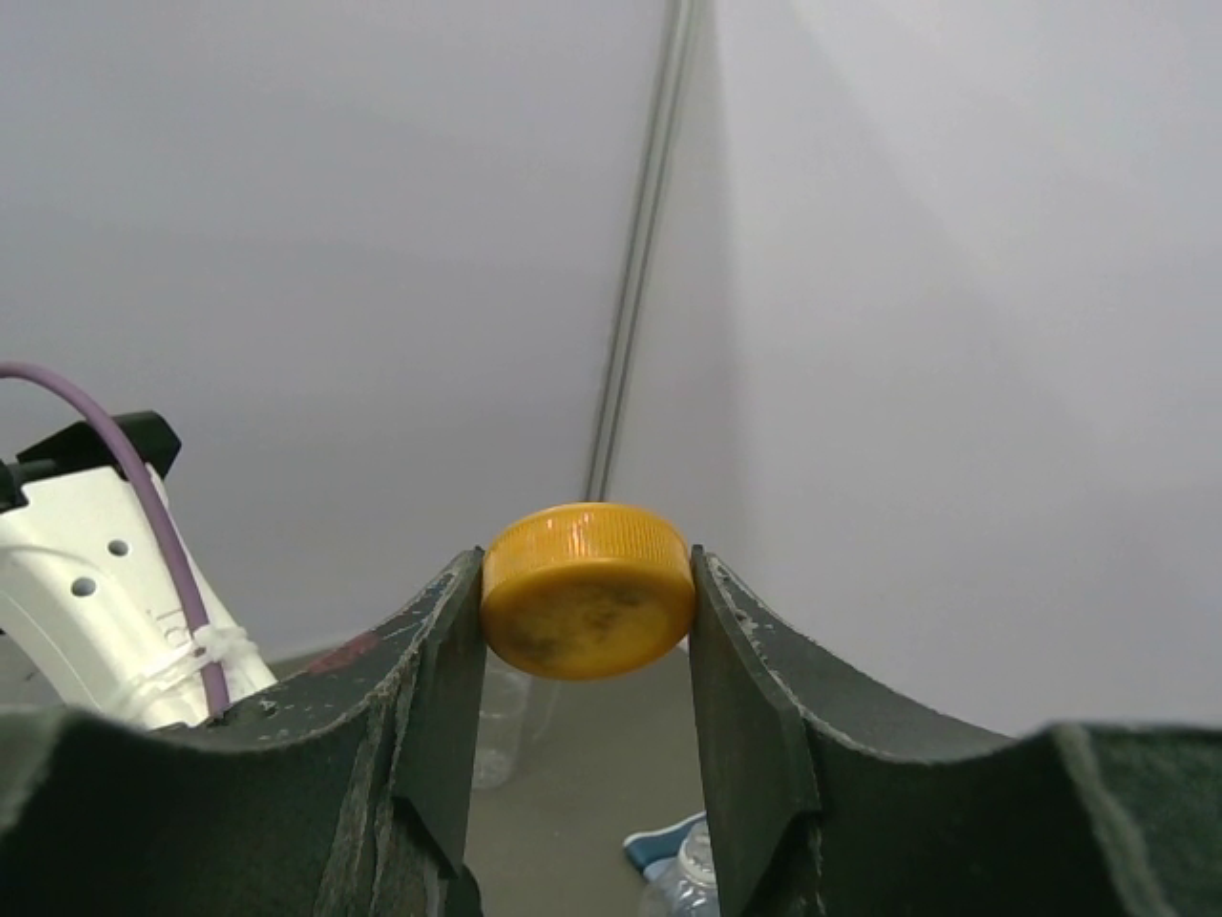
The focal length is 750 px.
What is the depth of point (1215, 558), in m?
0.589
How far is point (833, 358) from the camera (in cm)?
83.4
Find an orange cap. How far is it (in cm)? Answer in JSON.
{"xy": [585, 589], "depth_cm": 12.1}
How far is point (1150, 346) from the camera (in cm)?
60.8
